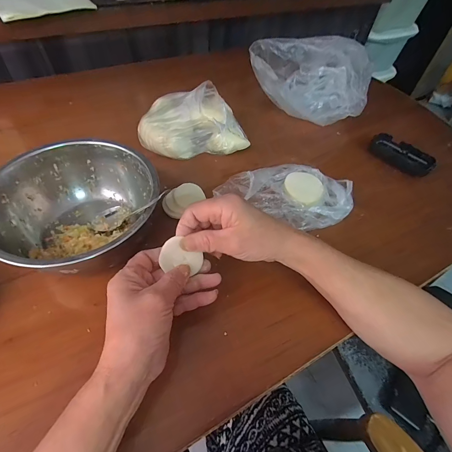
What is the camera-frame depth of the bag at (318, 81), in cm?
54.4
